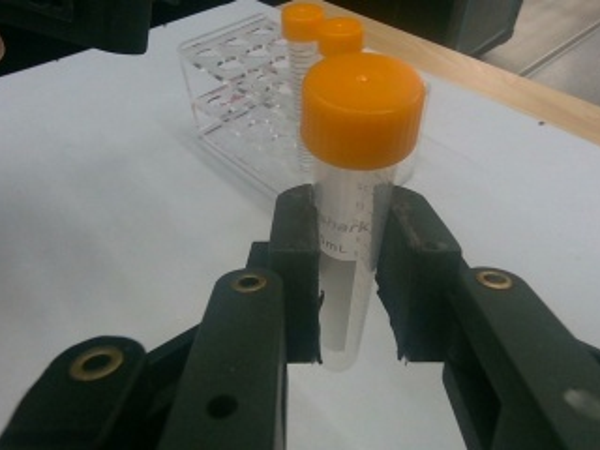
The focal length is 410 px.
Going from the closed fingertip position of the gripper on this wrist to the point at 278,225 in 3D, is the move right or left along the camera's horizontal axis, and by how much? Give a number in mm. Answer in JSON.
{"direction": "left", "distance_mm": 18}

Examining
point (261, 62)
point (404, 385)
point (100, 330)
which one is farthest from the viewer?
point (261, 62)

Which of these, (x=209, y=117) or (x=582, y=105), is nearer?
(x=209, y=117)

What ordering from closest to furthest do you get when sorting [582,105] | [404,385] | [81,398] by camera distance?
[81,398]
[404,385]
[582,105]

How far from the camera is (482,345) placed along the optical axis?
61 millimetres

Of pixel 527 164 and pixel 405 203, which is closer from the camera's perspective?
pixel 405 203

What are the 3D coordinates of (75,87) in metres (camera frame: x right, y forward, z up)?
(-0.211, 0.392, 0.130)

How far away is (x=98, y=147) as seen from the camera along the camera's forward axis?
1.074 ft

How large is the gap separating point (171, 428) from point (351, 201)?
0.04 metres

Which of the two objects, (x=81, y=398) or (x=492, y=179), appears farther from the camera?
(x=492, y=179)

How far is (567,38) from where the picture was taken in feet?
6.50

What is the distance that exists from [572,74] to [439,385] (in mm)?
2070

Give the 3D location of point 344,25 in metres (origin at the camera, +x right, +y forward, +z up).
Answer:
(0.020, 0.182, 0.090)

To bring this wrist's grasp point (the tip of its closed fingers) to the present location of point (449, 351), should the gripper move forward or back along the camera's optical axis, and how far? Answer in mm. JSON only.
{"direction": "back", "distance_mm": 33}

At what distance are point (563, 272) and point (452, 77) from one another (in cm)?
26.8

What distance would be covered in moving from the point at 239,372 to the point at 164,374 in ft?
0.07

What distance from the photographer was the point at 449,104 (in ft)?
1.16

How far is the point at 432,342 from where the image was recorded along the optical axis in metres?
0.08

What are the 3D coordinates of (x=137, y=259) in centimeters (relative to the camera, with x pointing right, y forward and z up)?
(-9.8, 25.1, -2.1)

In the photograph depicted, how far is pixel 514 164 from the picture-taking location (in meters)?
0.30

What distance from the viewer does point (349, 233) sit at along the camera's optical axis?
7.8cm

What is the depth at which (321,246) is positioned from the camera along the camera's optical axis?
0.09 m

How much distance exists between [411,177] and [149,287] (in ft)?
0.62

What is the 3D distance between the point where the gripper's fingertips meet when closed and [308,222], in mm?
33

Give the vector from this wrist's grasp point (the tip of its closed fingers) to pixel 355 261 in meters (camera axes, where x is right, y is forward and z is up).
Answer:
(-0.002, -0.027, -0.001)

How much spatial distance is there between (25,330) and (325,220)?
0.21 meters

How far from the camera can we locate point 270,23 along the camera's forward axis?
1.012 feet
